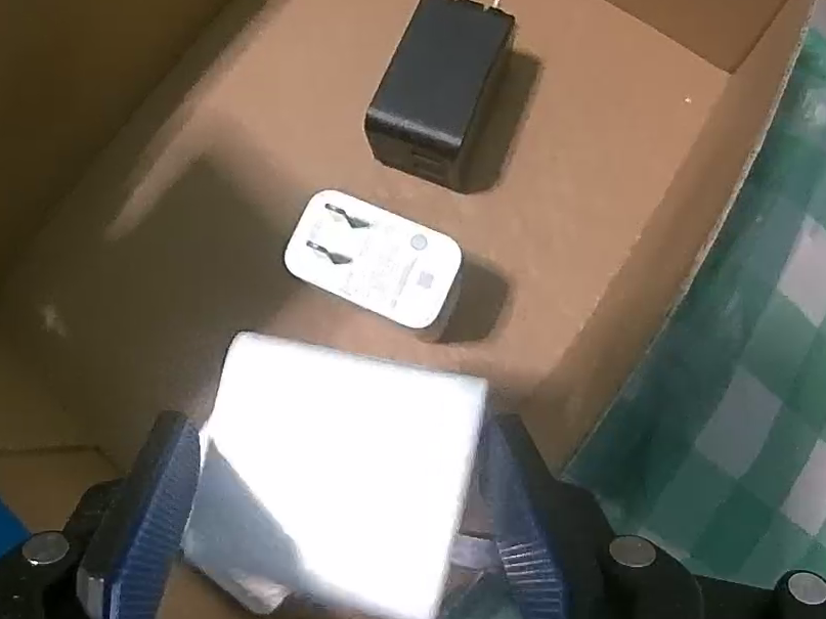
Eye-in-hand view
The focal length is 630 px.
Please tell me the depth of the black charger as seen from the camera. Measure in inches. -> 8.4 in
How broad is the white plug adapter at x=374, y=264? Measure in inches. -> 1.2 in
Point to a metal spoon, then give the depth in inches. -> Not visible
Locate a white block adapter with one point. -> x=338, y=474
